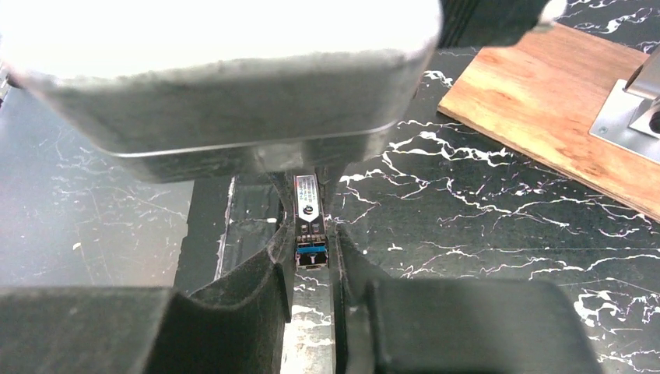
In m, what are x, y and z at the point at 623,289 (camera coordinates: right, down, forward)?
(0.299, 0.101, 0.342)

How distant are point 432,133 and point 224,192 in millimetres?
285

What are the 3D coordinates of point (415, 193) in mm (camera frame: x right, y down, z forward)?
(103, 4, 412)

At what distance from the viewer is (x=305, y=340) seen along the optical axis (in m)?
0.36

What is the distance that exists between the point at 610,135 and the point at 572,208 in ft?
0.34

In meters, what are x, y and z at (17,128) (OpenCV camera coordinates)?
(-0.508, -0.100, 0.542)

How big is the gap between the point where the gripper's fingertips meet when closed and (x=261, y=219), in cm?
28.5

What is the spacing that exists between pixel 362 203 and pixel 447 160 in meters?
0.12

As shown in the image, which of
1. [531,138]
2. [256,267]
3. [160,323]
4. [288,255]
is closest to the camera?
[160,323]

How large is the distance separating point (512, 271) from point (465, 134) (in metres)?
0.18

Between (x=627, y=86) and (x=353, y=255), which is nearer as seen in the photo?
(x=353, y=255)

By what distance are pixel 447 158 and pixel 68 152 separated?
1.815 feet

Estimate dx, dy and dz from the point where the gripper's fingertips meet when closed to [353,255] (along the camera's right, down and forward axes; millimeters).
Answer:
(15, 2, -47)

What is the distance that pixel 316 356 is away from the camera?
34.8 centimetres

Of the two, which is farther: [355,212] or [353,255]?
[355,212]

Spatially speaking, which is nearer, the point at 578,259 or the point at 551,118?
the point at 578,259

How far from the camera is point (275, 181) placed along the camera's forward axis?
0.523 feet

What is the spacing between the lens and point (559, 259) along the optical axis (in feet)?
1.18

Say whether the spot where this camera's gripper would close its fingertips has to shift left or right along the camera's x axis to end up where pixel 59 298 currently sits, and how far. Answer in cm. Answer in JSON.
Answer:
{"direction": "left", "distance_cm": 1.9}

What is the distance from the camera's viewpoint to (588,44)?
462 millimetres

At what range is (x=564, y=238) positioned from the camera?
36.9 cm

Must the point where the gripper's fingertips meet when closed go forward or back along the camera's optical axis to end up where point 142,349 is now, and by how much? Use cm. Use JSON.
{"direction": "back", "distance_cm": 11.6}

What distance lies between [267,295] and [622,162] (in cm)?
47.0

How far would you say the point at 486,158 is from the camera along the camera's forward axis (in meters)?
0.42

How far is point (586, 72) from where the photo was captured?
443mm

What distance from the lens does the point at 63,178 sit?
0.49 metres

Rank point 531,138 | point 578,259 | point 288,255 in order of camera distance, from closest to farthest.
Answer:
point 288,255 → point 578,259 → point 531,138
